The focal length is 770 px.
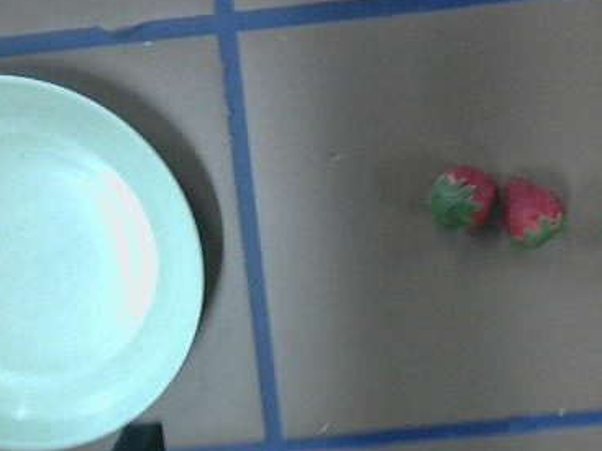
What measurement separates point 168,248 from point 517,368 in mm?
204

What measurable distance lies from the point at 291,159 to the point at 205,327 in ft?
0.35

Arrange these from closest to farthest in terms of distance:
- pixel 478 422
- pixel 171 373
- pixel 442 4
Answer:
pixel 442 4 < pixel 171 373 < pixel 478 422

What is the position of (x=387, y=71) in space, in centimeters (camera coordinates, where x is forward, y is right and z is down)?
(38.9, 4.4, -7.8)

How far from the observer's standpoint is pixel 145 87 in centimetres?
39.9

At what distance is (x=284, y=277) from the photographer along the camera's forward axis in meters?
0.42

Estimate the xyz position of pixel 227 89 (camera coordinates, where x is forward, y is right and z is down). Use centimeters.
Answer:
(39.6, -3.7, -6.9)

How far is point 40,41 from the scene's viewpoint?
1.302 feet

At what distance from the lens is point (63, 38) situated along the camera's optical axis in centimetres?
39.5

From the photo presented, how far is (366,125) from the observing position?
0.40 metres

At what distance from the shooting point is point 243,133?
40.2cm

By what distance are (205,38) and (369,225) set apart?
0.419 feet

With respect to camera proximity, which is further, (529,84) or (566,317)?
(566,317)

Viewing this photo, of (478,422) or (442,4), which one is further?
(478,422)

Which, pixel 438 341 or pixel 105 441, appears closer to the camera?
pixel 438 341

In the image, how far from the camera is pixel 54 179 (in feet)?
1.33

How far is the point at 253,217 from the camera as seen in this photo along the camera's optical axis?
1.353 ft

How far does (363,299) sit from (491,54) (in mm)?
145

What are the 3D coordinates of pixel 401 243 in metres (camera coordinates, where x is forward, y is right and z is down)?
(0.411, 0.054, 0.010)

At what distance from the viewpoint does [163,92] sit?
1.309ft

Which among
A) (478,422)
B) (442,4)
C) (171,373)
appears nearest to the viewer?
(442,4)

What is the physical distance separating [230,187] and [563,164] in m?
0.17

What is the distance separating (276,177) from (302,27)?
0.08 metres
